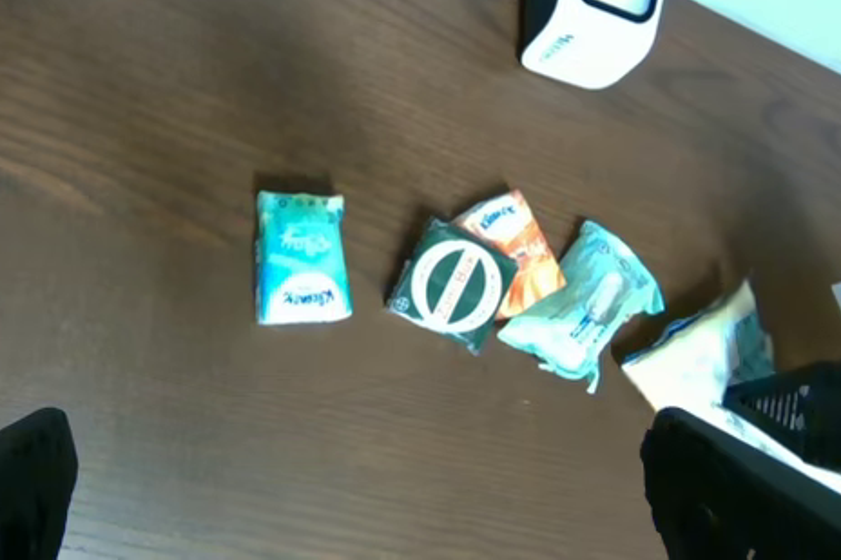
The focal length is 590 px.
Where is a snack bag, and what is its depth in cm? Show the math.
Location: (501, 222)
Edges: (487, 202), (534, 302)
Apparent span = √((534 − 487)² + (302 − 202)²) = 110 px
True span ≈ 7.2 cm
Distance from the camera = focal length × true span / apparent span = 590 × 7.2 / 110 = 38.6 cm
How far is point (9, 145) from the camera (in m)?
0.323
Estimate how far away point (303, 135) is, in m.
0.386
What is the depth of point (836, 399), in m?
0.348
